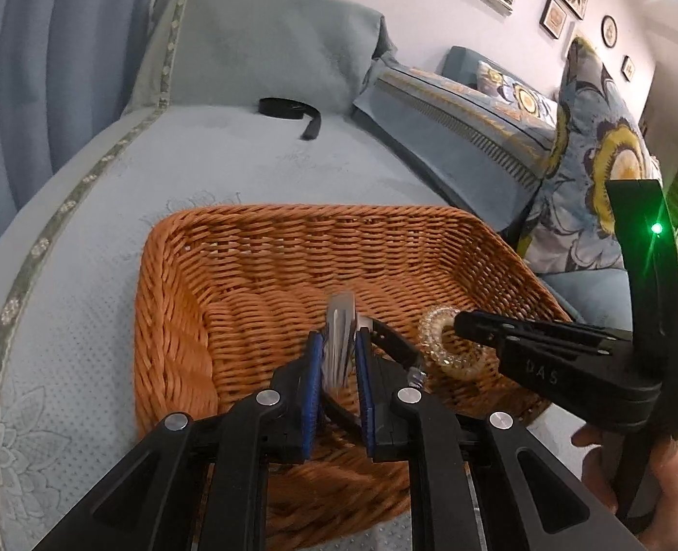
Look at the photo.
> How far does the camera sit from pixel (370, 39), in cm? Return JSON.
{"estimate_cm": 81.0}
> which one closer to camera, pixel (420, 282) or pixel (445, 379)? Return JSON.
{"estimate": "pixel (445, 379)"}
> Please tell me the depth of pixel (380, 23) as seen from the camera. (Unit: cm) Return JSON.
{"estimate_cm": 79.7}
